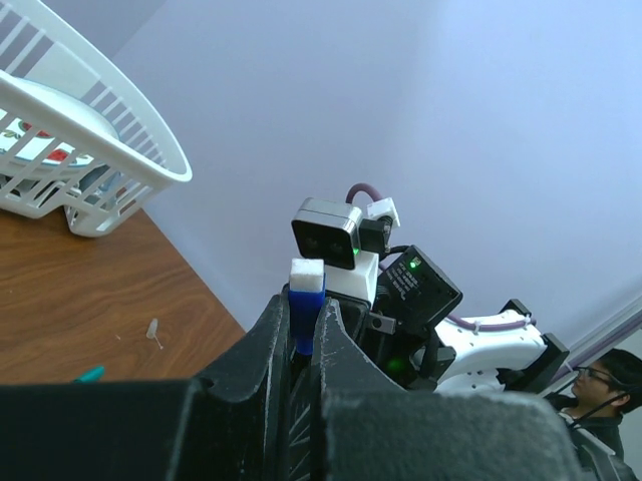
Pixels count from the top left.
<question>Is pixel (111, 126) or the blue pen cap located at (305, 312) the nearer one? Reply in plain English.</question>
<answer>Comparing pixel (111, 126) and the blue pen cap located at (305, 312), the smaller distance from the camera belongs to the blue pen cap located at (305, 312).</answer>
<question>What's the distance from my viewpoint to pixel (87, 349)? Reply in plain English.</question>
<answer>Measured from the camera, pixel (87, 349) is 41.9 centimeters away.</answer>
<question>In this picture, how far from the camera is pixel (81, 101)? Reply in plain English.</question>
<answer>In camera coordinates, pixel (81, 101) has a depth of 59.0 centimeters.</answer>
